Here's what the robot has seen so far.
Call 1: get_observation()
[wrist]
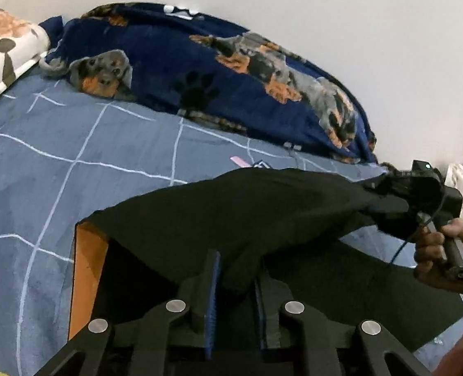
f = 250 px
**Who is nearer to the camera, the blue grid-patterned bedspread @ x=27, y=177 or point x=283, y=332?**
Point x=283, y=332

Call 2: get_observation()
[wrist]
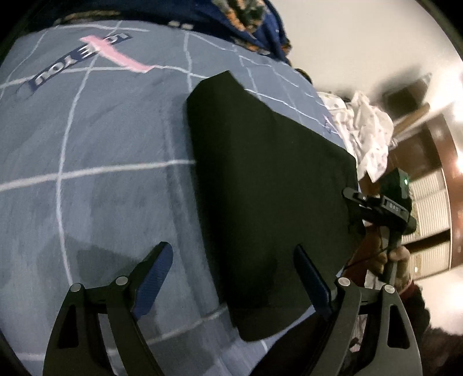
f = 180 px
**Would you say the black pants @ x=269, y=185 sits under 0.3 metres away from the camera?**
Yep

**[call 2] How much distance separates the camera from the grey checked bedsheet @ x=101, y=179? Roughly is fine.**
About 0.10 metres

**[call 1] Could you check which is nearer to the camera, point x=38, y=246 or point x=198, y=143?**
Point x=38, y=246

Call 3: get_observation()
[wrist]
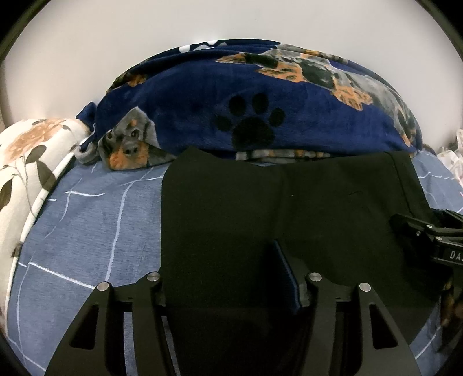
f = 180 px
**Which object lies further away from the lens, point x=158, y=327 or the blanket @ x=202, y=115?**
The blanket @ x=202, y=115

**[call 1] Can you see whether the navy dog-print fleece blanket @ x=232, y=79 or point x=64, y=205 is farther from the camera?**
The navy dog-print fleece blanket @ x=232, y=79

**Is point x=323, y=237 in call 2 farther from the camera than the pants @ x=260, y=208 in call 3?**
Yep

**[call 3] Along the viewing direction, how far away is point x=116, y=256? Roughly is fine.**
About 0.12 metres

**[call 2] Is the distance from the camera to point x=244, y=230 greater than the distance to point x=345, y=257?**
Nope

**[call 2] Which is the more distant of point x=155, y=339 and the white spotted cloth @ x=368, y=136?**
The white spotted cloth @ x=368, y=136

